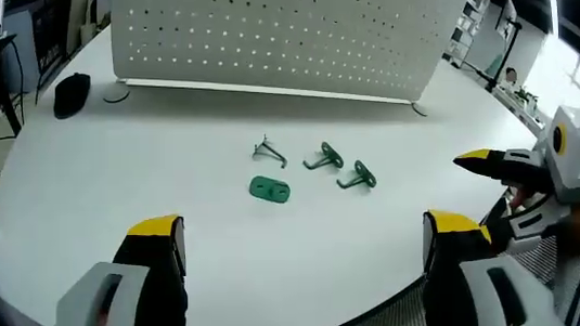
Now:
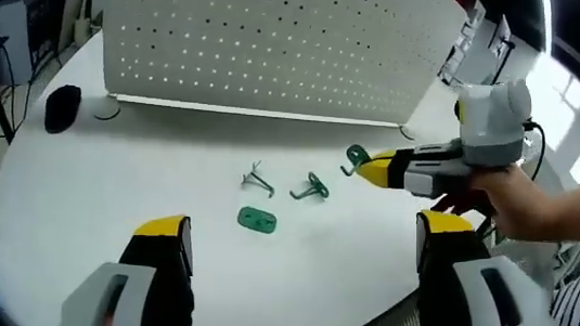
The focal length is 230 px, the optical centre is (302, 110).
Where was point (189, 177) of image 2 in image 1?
[200, 151]
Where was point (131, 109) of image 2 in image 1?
[141, 91]
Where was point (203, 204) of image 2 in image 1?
[213, 178]
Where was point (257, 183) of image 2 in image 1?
[269, 154]
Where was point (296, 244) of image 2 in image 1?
[310, 215]
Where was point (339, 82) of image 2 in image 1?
[348, 58]
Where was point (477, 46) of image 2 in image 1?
[484, 29]
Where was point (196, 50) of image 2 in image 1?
[204, 29]
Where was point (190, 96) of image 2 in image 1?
[200, 76]
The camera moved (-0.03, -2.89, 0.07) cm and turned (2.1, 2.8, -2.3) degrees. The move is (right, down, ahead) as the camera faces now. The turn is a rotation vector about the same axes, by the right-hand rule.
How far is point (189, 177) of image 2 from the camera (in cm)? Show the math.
Match in image 1: (200, 151)
Lens distortion: too large to triangulate
Depth ≈ 25.6 cm
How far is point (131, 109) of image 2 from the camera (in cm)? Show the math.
Match in image 1: (141, 91)
Lens distortion: too large to triangulate
Depth ≈ 29.7 cm
